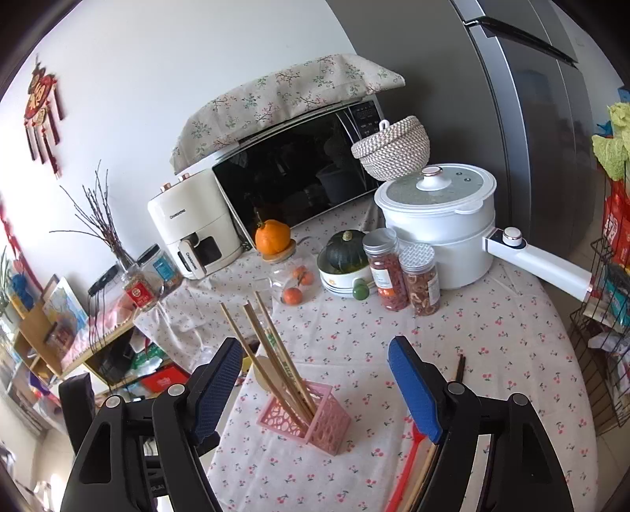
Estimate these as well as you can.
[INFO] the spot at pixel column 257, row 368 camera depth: 0.26 metres.
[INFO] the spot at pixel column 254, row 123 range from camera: 0.45 metres.
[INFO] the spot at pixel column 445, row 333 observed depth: 0.35 metres.
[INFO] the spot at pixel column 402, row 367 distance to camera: 0.10 metres.
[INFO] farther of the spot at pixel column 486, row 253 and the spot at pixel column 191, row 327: The spot at pixel column 191, row 327.
